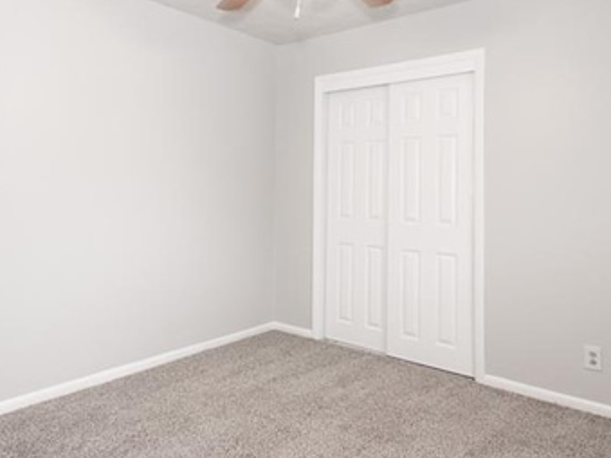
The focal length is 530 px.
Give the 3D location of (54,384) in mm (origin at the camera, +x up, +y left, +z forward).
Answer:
(-858, 1401, 2904)

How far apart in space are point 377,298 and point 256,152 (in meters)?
1.45

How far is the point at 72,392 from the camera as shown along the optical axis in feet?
9.75

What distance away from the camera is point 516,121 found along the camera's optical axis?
3235mm

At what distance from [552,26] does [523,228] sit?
3.84 ft

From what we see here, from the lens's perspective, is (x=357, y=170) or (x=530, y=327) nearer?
(x=530, y=327)

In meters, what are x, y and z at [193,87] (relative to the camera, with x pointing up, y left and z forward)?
(1.01, 0.80, 3.59)

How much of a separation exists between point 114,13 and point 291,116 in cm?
168

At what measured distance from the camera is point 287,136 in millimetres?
4300

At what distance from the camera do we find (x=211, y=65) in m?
3.72

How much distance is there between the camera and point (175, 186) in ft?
11.6

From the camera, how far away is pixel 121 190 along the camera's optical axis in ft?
10.4

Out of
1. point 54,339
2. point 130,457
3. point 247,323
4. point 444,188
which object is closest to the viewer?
point 130,457

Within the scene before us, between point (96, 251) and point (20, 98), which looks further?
point (96, 251)

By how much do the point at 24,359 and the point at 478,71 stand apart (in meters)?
3.13

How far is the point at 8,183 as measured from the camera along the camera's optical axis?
2578 millimetres

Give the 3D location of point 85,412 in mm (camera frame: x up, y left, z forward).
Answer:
(-938, 1149, 2740)

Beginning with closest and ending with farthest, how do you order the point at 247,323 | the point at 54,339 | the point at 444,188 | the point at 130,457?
1. the point at 130,457
2. the point at 54,339
3. the point at 444,188
4. the point at 247,323

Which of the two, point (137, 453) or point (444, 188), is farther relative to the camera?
point (444, 188)

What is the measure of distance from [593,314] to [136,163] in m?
2.75

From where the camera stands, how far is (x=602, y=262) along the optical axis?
3.03 meters

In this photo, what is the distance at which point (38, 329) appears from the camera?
2.80 meters

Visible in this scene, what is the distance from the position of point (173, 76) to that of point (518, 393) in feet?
9.47
